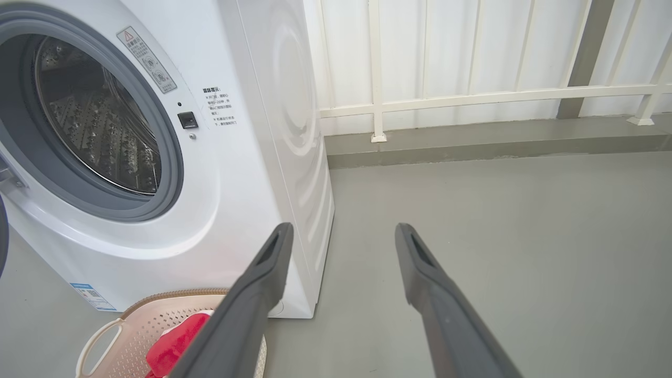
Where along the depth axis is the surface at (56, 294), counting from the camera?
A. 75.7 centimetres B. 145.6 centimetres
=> A
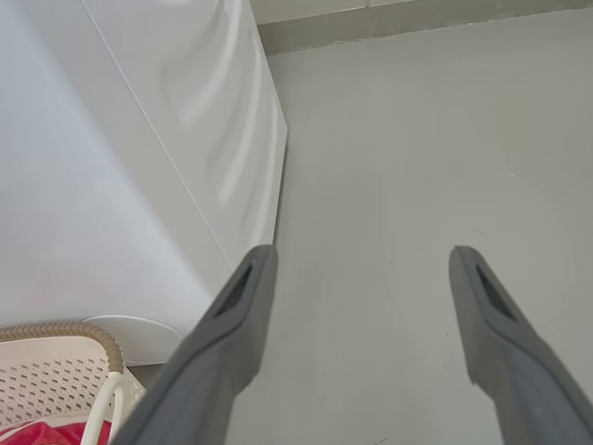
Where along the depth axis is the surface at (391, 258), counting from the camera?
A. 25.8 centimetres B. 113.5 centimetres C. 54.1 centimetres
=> C
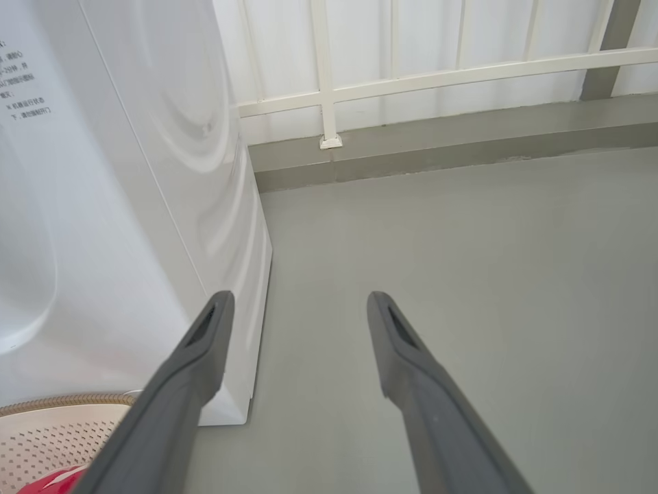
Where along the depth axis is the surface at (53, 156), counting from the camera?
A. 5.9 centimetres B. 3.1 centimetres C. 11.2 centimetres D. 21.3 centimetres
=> D
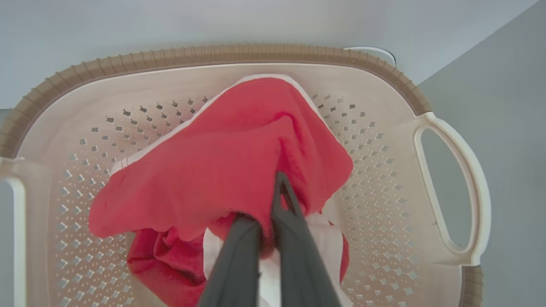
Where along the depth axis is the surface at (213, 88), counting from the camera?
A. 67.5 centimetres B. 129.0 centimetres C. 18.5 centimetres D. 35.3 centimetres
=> C
